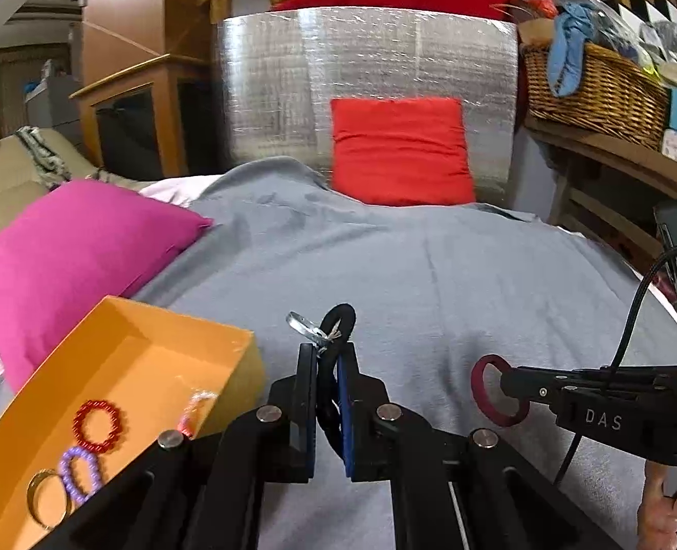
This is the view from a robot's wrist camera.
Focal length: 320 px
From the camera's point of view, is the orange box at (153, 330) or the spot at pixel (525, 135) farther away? spot at pixel (525, 135)
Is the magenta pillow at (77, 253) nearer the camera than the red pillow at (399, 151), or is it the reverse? magenta pillow
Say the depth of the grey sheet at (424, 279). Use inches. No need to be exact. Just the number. 17
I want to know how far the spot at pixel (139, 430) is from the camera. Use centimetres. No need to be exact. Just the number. 21
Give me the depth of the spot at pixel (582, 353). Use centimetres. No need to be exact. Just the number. 28
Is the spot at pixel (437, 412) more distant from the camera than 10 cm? yes
